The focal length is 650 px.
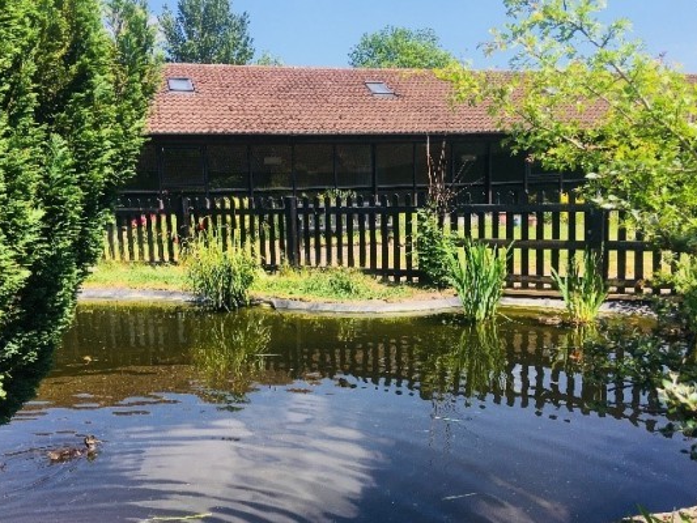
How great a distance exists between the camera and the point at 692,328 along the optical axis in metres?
2.54

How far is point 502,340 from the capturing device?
671 cm

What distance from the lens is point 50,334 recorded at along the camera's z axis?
359 cm

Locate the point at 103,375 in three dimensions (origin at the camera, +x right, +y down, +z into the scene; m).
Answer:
(-2.23, 1.05, 5.92)

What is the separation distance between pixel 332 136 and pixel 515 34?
53.8ft

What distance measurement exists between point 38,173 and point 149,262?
889 cm

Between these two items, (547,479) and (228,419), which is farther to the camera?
(228,419)

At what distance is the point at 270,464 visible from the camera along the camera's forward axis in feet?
12.9

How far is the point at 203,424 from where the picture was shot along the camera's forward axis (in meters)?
4.59

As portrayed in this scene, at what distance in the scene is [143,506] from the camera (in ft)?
11.3

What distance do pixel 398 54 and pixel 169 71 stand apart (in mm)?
58264

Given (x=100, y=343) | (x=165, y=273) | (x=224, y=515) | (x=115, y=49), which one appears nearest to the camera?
(x=224, y=515)

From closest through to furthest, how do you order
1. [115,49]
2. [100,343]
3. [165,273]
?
[115,49] → [100,343] → [165,273]

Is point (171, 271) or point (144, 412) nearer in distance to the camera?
point (144, 412)

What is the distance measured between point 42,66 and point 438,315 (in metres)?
5.43

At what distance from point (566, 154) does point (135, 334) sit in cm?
584

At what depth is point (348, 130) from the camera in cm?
1903

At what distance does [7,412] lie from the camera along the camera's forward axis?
11.6 ft

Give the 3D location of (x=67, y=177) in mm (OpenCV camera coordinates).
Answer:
(-1503, -451, 3462)

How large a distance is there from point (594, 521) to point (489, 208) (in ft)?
20.1

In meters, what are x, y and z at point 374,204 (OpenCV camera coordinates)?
(0.40, -0.87, 9.98)

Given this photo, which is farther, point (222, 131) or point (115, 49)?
point (222, 131)

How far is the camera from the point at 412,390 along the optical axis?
531cm
